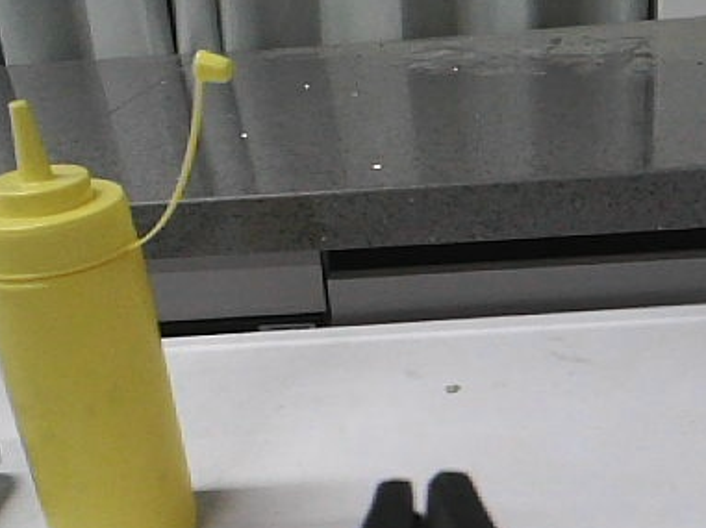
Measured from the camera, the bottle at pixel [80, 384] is three hundred sixty-one millimetres away.
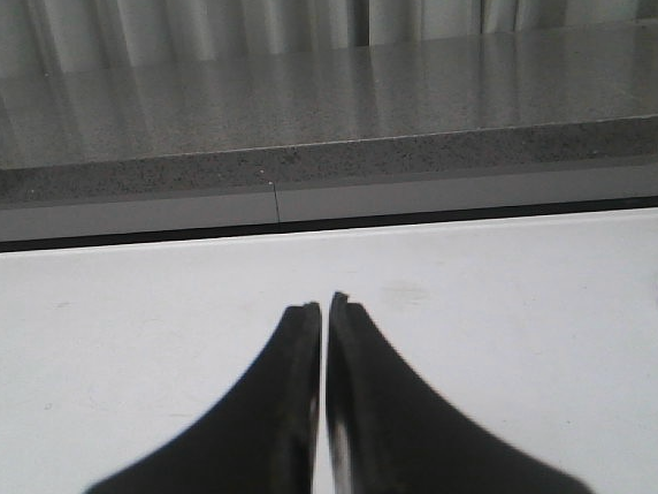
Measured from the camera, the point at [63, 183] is five hundred seventy-seven millimetres away.
